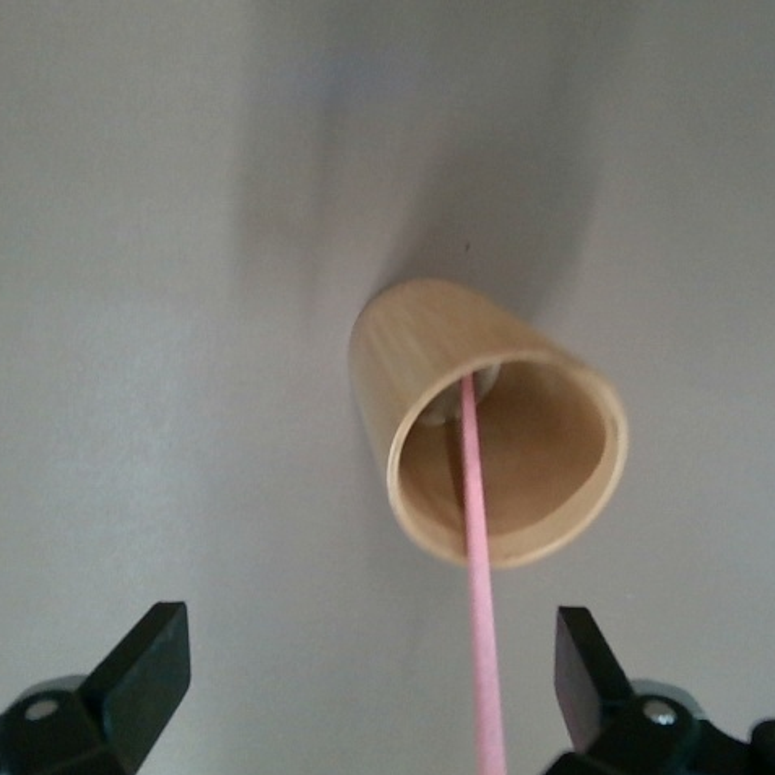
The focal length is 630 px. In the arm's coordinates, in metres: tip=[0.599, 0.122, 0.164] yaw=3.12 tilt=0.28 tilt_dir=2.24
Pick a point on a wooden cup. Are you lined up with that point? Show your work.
Wooden cup: pixel (554, 429)
Going straight down, the gripper lands at: (334, 404)
Error right in the picture ≈ 0.086 m
Error up in the picture ≈ 0.010 m, after correcting for the viewing angle (in raw pixels, the point is below the landing spot)
Picture right, in the arm's axes = (cos(yaw), sin(yaw)) = (cos(3.12), sin(3.12)) = (-1.000, 0.022)
Picture up, in the arm's axes = (-sin(yaw), cos(yaw)) = (-0.022, -1.000)
Move = error right · picture right + error up · picture up = 0.086 · (-1.000, 0.022) + 0.010 · (-0.022, -1.000) = (-0.086, -0.008) m
Target = tip + move = (0.599, 0.122) + (-0.086, -0.008) = (0.513, 0.114) m
Distance to move = √((-0.086)² + (-0.008)²) = 0.086 m
Lined up (within 0.02 m)? 0.086 ≥ 0.02, so no
